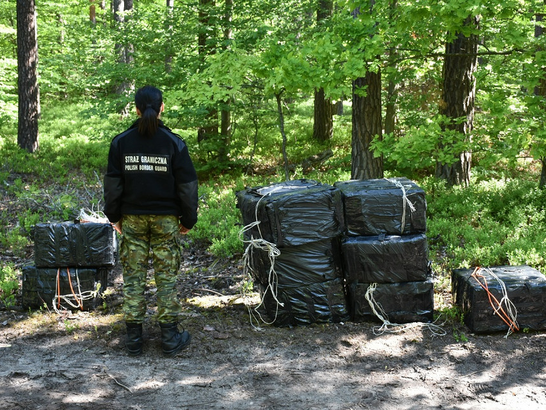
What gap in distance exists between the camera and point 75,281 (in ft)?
18.3

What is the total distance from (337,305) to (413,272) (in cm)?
85

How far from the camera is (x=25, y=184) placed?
11.5 m

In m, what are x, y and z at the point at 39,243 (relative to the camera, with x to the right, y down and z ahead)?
(-2.60, 0.42, 5.56)

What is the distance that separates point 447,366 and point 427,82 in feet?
31.0

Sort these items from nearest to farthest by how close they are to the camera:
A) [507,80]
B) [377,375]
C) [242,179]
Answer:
[377,375] → [242,179] → [507,80]

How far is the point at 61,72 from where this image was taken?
22.5 metres

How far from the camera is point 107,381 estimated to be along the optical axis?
411 centimetres

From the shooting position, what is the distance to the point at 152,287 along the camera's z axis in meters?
6.56

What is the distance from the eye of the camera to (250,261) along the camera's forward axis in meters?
5.19

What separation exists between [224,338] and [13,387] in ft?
6.02

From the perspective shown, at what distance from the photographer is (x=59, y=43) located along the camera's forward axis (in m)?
24.4

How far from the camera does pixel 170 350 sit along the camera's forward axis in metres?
4.56

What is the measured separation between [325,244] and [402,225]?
2.64ft

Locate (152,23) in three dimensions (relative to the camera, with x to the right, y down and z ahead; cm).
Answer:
(-313, -472, 1294)

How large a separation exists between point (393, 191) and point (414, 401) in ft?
6.65

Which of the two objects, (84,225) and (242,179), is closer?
(84,225)

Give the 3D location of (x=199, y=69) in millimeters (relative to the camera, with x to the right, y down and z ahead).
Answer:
(-1765, -3251, 11916)

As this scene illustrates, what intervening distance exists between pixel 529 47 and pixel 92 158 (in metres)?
10.7

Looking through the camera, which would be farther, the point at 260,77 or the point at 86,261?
the point at 260,77

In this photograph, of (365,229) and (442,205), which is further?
(442,205)

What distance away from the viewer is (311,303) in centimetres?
506

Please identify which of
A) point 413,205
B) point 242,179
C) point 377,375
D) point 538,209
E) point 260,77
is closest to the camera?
point 377,375
